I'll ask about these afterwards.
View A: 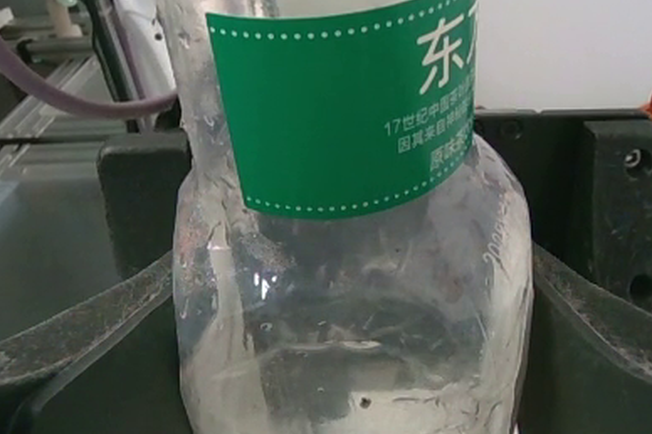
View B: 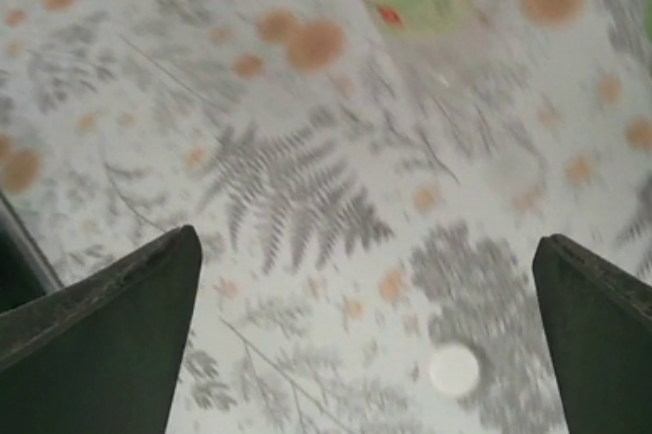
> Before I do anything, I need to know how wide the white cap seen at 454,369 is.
2.8 centimetres
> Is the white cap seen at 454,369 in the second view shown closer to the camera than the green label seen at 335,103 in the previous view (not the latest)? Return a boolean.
false
